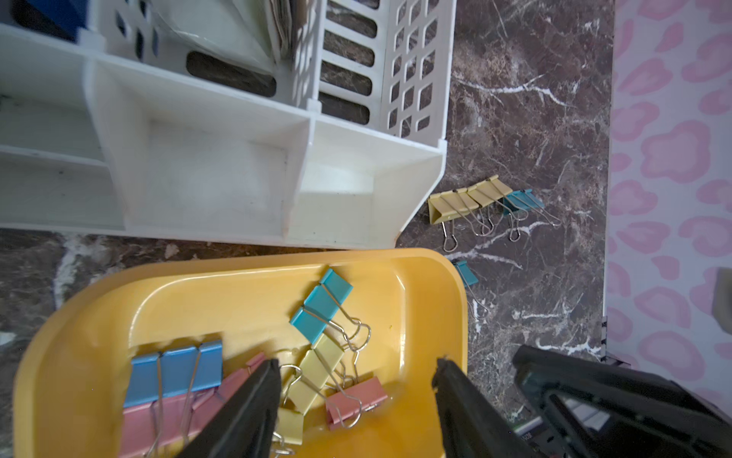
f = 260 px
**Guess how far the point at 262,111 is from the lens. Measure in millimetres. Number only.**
119

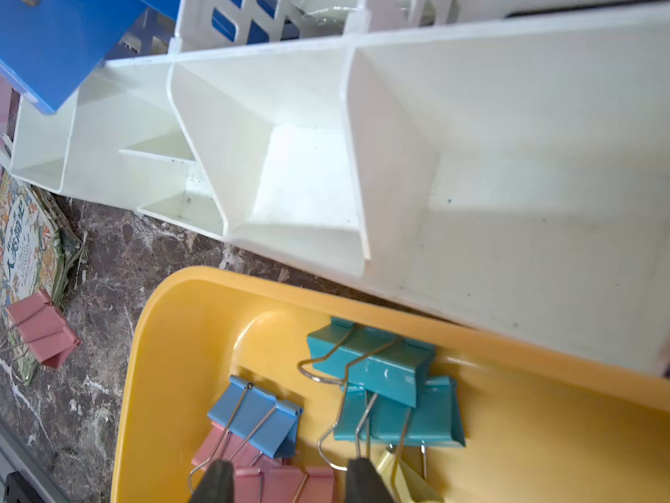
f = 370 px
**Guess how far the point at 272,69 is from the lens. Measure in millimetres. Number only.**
126

